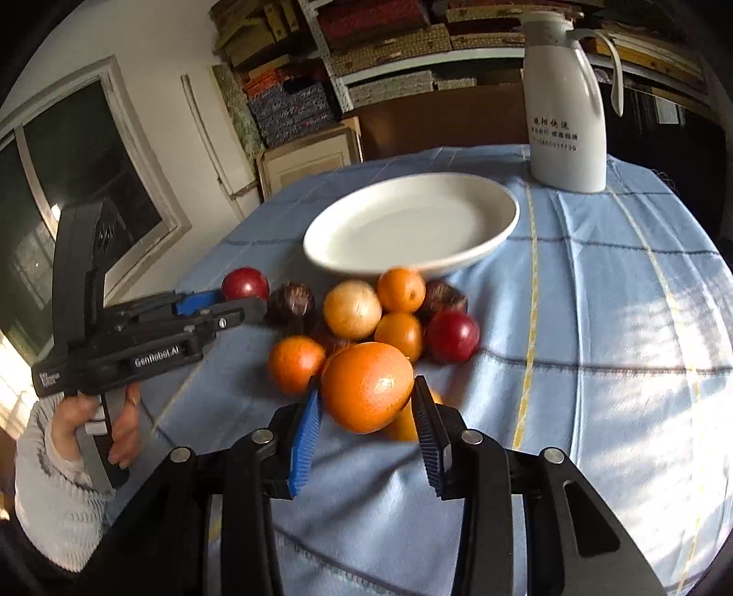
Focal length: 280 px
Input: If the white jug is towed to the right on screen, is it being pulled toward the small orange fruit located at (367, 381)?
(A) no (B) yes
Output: (A) no
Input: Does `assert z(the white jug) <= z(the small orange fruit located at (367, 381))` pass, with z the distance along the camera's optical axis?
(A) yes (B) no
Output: (B) no
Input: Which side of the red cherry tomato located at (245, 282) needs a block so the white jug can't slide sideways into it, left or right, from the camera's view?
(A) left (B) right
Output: (B) right
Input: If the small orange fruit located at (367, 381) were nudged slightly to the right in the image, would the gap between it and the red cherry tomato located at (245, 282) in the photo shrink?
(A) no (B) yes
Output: (A) no
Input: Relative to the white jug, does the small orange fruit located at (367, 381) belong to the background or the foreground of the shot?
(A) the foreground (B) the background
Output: (A) the foreground
